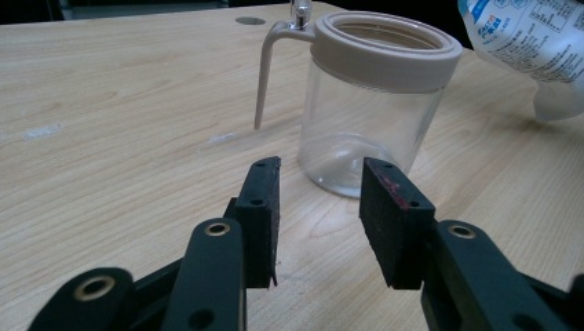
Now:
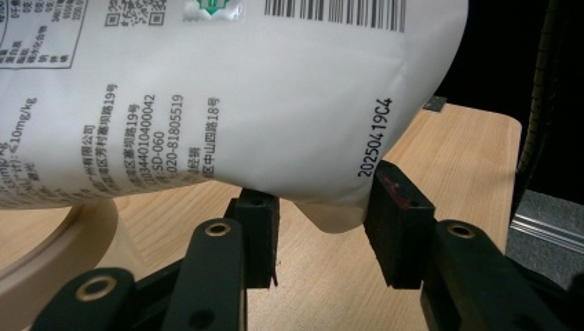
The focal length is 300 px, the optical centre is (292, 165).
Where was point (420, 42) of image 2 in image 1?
out of view
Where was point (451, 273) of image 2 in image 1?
on the gripper
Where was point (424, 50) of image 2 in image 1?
out of view
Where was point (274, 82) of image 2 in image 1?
out of view
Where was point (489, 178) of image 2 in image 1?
out of view
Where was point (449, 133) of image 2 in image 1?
out of view
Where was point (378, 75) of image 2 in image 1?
out of view
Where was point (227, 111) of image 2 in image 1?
out of view
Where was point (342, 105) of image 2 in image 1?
out of view
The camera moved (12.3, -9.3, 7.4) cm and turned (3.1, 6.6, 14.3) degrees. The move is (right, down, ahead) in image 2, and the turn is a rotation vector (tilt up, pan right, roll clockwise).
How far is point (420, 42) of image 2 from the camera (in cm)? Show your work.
Match in image 1: out of view, so can't triangulate
Depth ≈ 6.7 cm
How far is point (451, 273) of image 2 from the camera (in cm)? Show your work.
Match in image 1: it moves with the camera, so can't triangulate
Depth ≈ 5.8 cm
